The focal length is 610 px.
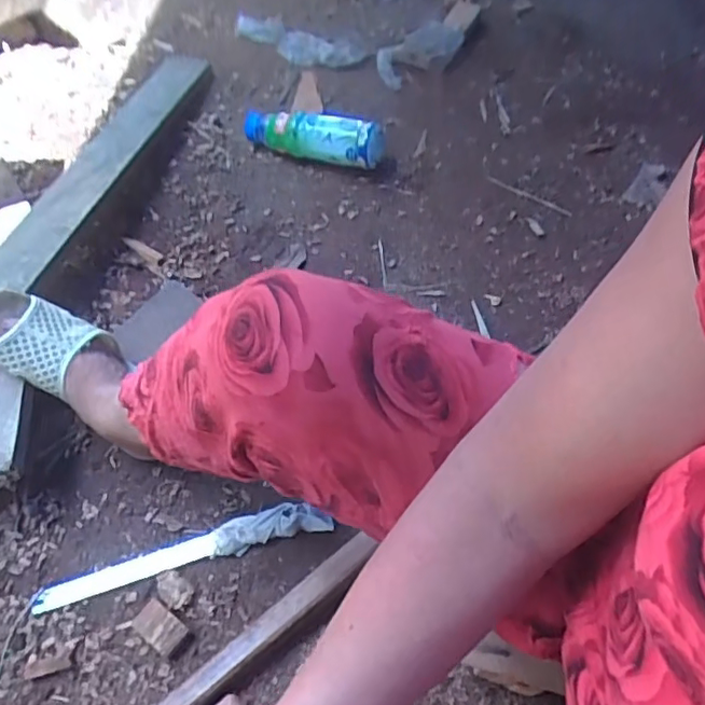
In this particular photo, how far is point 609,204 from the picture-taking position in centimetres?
88.7

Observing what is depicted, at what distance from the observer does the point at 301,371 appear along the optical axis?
1.015 feet

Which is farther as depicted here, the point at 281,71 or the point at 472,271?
the point at 281,71

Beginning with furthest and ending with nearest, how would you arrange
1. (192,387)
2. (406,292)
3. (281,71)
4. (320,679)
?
(281,71)
(406,292)
(192,387)
(320,679)

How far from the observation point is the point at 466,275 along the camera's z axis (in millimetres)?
817

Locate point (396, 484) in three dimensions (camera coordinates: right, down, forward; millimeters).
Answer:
(24, 74, 344)

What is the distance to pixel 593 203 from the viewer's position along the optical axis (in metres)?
0.895

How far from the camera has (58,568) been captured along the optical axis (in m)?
0.620

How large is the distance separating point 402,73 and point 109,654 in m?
0.931

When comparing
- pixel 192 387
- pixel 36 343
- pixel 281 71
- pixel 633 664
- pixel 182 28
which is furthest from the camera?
pixel 182 28

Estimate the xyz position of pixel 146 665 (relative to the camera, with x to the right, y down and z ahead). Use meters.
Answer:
(-0.191, 0.290, 0.569)

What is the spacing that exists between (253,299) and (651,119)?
96.9 centimetres

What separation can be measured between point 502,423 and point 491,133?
862mm

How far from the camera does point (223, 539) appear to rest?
61.6 centimetres

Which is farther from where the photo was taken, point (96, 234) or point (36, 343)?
point (96, 234)

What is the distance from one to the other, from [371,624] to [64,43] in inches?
49.27

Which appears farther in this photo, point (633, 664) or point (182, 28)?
point (182, 28)

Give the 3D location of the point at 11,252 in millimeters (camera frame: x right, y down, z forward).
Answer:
(-407, -119, 731)

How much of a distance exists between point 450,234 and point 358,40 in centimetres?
41.6

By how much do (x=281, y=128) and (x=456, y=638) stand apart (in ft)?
2.676

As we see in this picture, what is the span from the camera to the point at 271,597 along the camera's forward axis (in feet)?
1.975

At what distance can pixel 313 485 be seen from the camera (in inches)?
14.11

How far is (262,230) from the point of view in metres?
0.873
